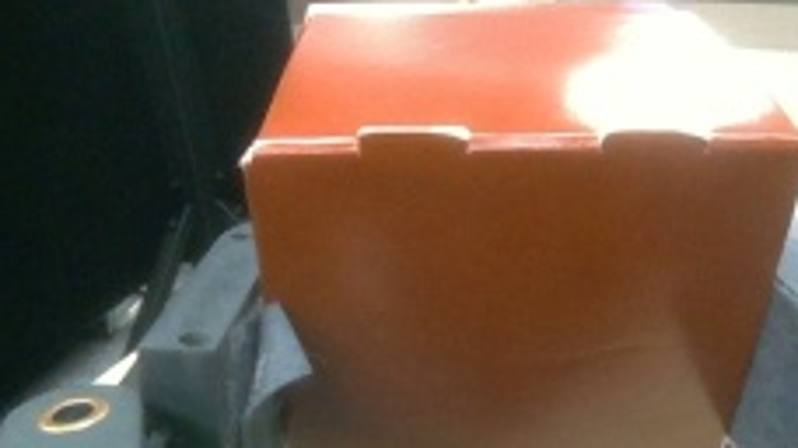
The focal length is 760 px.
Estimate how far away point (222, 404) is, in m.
0.070
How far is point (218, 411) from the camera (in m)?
0.070
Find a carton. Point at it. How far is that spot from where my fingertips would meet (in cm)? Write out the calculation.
Where the fingertips would meet: pixel (490, 260), depth ≈ 11.2 cm
Carton: pixel (530, 229), depth ≈ 7.5 cm
Forward = object depth - fingertip depth = 7.5 - 11.2 = -3.7 cm
Right of the fingertips ≈ 0.1 cm
Down from the fingertips ≈ -0.5 cm
Total distance = sqrt(forward^2 + right^2 + down^2) = sqrt((-3.7)^2 + 0.1^2 + (-0.5)^2) = 3.7 cm
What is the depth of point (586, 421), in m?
0.087
